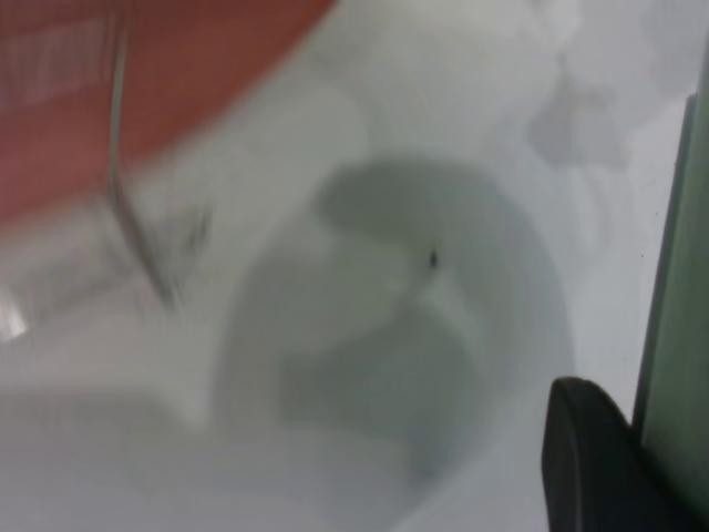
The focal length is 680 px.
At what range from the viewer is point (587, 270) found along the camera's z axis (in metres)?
0.255

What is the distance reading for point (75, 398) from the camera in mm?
191

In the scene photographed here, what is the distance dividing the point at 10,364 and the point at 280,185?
91mm

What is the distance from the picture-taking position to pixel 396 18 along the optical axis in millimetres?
226

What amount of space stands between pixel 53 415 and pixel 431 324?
0.396 ft

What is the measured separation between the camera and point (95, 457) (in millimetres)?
193

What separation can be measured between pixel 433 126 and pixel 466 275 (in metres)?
0.053

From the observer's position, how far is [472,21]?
23.7 centimetres

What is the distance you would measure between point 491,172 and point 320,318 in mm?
81

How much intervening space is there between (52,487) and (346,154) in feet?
0.429

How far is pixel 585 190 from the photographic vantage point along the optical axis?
10.02 inches

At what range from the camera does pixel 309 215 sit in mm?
218

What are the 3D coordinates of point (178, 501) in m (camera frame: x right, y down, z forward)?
(-0.055, 0.068, 0.204)

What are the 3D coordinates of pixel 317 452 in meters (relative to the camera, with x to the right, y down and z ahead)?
(-0.015, 0.059, 0.222)

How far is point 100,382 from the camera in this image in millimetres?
193

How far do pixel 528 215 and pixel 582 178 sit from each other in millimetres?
26

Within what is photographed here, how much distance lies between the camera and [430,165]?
233 millimetres

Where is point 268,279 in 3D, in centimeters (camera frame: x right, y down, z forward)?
(-2.9, 0.2, 21.3)
